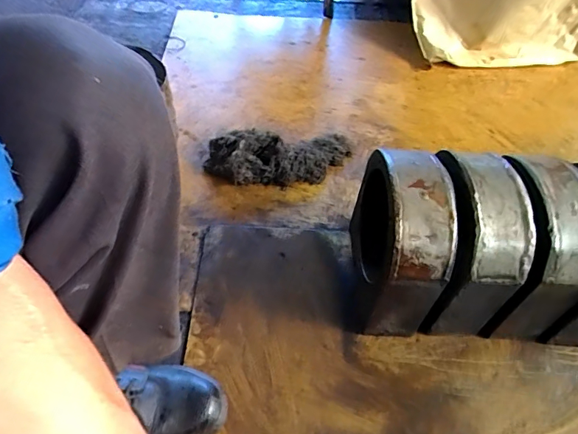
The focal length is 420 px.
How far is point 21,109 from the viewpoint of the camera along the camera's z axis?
0.692 ft

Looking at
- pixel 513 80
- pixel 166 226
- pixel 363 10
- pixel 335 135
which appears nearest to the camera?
pixel 166 226

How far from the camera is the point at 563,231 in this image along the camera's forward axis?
53.6cm

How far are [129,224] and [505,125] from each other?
1054mm

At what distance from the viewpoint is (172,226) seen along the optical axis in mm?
339

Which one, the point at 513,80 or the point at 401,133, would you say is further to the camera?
the point at 513,80

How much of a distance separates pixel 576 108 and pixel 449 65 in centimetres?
35.7

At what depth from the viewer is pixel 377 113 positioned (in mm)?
1061

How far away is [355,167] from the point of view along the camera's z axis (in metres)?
0.930

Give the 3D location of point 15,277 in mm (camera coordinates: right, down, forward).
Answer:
(-158, 35, 242)

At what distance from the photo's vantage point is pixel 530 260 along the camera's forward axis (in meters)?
0.535

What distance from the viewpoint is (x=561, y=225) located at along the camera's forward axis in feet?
1.762

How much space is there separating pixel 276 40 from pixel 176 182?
110.9 centimetres

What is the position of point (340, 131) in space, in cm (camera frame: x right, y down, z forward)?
(12.4, -20.4, 99.9)

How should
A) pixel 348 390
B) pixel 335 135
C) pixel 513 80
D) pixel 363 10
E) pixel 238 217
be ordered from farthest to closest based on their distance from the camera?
pixel 363 10 > pixel 513 80 > pixel 335 135 > pixel 238 217 > pixel 348 390

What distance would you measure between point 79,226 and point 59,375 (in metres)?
0.086

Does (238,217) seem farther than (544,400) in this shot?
Yes

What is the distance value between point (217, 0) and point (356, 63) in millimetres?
564

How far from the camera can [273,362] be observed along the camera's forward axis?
0.623 meters

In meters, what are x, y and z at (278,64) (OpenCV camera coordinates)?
(-0.030, -0.428, 1.180)

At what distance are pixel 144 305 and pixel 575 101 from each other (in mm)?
1279

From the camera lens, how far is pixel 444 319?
622mm

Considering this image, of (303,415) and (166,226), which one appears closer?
(166,226)
